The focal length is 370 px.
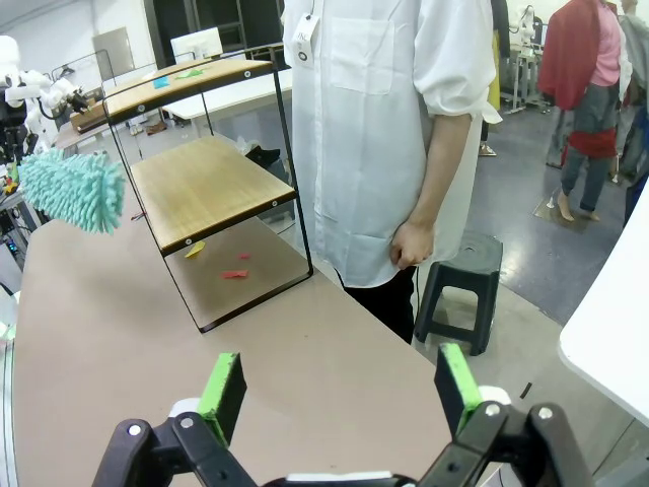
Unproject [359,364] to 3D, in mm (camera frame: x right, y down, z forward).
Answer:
(45, 147, 461)

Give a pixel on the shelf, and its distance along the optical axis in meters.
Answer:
(202, 174), 0.601 meters

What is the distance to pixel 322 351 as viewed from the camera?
48.4cm

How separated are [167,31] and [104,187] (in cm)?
702.8

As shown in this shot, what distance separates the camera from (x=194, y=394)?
17.46 inches

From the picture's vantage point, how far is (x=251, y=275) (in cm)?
62.6

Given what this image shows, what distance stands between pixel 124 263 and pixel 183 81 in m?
0.475

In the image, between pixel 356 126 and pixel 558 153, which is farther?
pixel 558 153

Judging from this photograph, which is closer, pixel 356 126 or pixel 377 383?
pixel 377 383

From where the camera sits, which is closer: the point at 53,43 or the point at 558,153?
the point at 558,153

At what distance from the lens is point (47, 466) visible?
34.0 centimetres

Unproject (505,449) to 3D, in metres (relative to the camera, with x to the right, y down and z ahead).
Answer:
(0.053, 0.058, 0.087)

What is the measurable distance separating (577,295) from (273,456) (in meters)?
1.785

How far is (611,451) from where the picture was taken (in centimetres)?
87.0

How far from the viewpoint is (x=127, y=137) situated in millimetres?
4862

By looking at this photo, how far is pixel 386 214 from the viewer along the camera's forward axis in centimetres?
70.4

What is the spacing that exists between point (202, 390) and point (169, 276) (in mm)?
277

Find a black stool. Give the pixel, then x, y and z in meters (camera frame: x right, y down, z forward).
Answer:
(456, 284), at (0.496, 0.122, 1.312)

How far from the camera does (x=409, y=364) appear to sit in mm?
449
